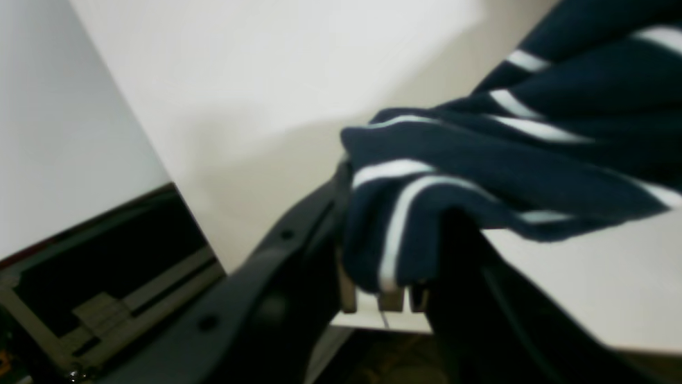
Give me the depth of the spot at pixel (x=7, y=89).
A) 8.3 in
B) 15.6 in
B
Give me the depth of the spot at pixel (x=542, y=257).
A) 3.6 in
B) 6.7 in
B
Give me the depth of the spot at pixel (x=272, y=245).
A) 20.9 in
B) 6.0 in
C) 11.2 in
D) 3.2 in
D
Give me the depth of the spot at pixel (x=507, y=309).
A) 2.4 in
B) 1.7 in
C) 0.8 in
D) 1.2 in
A
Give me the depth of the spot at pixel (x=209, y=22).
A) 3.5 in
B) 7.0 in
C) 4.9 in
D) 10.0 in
D
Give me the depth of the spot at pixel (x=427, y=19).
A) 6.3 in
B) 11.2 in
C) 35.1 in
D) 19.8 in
A
